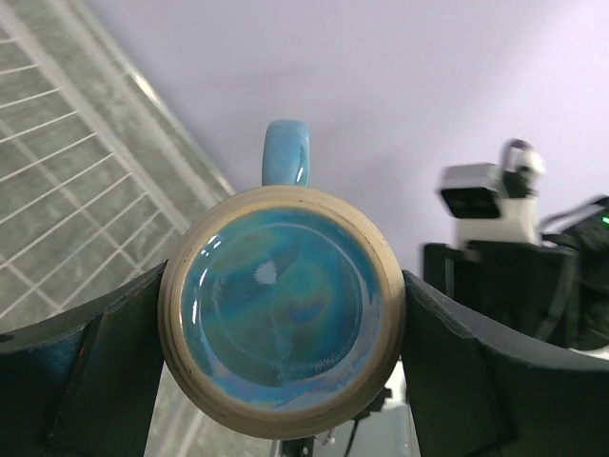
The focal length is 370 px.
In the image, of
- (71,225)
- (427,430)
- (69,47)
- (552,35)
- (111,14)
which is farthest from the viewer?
(111,14)

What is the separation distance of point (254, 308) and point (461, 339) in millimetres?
64

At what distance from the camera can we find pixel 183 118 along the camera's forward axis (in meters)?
0.646

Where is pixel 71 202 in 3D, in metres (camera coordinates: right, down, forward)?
(-0.247, -0.031, 0.394)

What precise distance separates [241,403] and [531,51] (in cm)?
61.8

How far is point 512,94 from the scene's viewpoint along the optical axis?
0.564m

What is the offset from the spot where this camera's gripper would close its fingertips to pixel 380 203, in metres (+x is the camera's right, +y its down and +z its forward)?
(0.152, -0.070, 0.561)

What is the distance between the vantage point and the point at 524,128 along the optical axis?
1.942 feet

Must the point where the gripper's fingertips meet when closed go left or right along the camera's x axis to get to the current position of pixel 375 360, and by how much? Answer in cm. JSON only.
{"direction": "right", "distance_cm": 2.9}

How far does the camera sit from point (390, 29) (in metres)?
0.525

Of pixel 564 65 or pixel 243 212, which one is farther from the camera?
pixel 564 65

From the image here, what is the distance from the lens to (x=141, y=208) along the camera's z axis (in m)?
0.473

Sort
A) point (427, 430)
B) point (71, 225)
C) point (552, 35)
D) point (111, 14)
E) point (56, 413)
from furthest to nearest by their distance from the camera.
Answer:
point (111, 14), point (552, 35), point (71, 225), point (427, 430), point (56, 413)

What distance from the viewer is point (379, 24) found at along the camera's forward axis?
1.716ft

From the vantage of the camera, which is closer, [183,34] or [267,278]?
[267,278]

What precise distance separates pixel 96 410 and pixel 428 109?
23.94 inches

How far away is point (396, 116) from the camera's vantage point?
0.603 m

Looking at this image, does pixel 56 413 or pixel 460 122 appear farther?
pixel 460 122

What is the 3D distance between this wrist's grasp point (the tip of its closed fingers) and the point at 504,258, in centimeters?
19.9

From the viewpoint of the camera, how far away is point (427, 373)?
10.6cm

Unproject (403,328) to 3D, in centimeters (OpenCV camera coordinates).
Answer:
(3.4, 3.3, 12.4)

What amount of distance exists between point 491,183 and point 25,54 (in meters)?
0.491

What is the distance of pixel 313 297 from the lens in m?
0.122

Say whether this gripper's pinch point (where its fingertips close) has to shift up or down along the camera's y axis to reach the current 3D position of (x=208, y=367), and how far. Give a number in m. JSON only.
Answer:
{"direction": "down", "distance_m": 0.026}

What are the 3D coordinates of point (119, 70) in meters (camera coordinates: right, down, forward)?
(-0.262, -0.228, 0.526)

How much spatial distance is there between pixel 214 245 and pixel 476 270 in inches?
9.36

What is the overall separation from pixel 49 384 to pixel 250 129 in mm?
612
